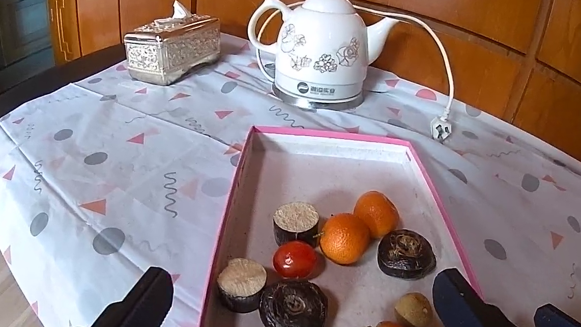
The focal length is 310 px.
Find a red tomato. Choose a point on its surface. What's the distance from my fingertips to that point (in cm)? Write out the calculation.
Where the fingertips would meet: at (301, 258), depth ~ 13.1 cm
Red tomato: at (295, 259), depth ~ 21.3 cm
Forward = object depth - fingertip depth = 21.3 - 13.1 = 8.2 cm
Right of the fingertips ~ -0.4 cm
Down from the fingertips ~ 2.2 cm
Total distance = sqrt(forward**2 + right**2 + down**2) = sqrt(8.2**2 + (-0.4)**2 + 2.2**2) = 8.5 cm
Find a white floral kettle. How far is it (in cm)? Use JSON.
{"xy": [323, 54], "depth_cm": 41.9}
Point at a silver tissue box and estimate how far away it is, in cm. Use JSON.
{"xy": [173, 50], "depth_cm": 48.4}
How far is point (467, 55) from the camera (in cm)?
47.5
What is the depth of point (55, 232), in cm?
22.3
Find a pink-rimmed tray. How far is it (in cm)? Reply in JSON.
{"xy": [224, 245], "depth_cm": 22.1}
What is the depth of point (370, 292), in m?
0.220
